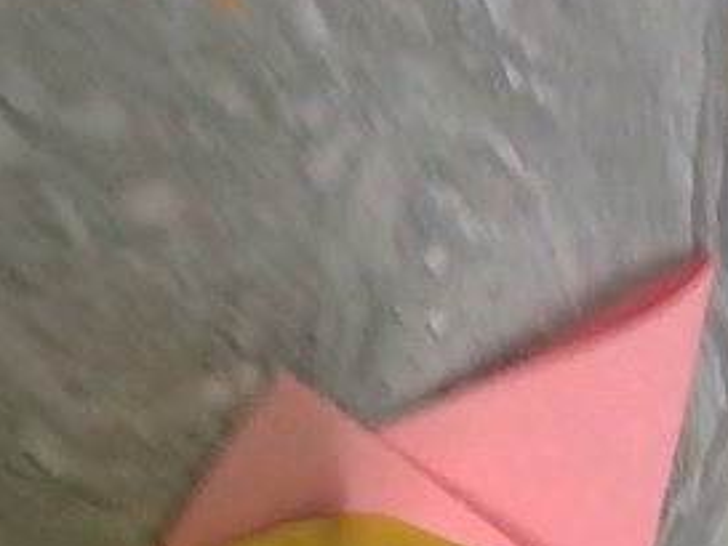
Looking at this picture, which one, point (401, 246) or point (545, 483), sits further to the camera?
point (545, 483)

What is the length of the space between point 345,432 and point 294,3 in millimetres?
38

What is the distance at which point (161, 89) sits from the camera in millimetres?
64

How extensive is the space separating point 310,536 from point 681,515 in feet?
0.300

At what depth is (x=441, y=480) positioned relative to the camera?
0.342ft

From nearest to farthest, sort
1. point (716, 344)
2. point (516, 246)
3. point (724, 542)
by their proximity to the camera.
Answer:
1. point (516, 246)
2. point (716, 344)
3. point (724, 542)

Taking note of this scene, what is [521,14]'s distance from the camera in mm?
87

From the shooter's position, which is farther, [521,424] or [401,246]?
[521,424]

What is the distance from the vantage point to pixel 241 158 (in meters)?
0.071

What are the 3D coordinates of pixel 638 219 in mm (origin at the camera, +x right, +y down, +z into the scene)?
(30, -6, 116)

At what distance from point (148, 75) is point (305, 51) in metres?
0.013

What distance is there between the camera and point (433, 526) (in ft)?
0.342

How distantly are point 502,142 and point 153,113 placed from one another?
3.7cm

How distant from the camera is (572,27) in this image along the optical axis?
9.3cm

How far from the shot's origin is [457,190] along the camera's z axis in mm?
90

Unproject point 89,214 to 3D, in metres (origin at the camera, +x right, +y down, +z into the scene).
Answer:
(-0.017, -0.004, 0.064)

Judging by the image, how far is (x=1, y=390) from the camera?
64mm

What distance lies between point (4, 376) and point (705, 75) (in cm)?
8.2

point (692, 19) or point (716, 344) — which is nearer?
point (692, 19)

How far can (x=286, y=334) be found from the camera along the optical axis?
8.1 centimetres

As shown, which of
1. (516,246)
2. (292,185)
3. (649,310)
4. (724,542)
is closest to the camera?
(292,185)

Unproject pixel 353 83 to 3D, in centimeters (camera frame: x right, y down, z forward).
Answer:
(-0.1, -1.4, 7.6)

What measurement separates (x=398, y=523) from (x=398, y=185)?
0.028 meters
